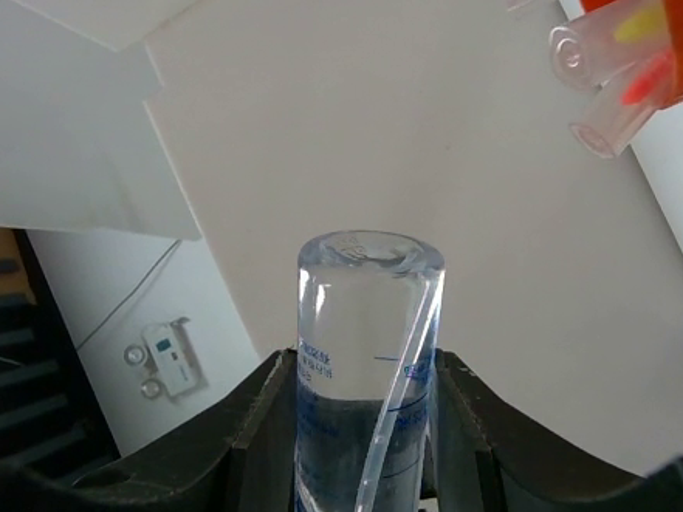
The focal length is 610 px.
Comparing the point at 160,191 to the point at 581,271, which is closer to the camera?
the point at 581,271

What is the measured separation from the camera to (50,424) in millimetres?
2359

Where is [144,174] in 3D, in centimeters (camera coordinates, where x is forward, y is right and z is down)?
(171.8, -54.4, -22.7)

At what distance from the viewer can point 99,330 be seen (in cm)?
246.6

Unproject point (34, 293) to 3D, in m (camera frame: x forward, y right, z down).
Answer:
(2.506, -1.245, 0.152)

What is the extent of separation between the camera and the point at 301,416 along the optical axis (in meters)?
0.138

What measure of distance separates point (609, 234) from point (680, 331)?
5.68 inches

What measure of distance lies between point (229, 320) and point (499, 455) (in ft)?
7.487

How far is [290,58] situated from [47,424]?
206.2 centimetres

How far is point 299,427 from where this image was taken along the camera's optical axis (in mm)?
140

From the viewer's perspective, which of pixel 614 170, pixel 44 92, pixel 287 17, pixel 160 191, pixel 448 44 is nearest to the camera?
pixel 614 170

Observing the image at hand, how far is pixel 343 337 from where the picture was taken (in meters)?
0.127

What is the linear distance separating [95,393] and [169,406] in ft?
1.105

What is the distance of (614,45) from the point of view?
0.115 metres

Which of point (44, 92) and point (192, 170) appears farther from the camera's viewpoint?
point (44, 92)

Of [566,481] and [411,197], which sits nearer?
[566,481]

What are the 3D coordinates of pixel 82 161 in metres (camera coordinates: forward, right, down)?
(1.391, -0.579, -0.211)

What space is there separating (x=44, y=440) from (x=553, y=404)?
7.082ft

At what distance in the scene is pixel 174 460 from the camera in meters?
0.080

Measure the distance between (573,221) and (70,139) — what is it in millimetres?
1009

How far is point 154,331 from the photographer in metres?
2.398

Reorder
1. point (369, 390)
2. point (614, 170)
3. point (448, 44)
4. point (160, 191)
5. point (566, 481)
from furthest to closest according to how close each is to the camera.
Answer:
1. point (160, 191)
2. point (448, 44)
3. point (614, 170)
4. point (369, 390)
5. point (566, 481)

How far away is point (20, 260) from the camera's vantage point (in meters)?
2.516
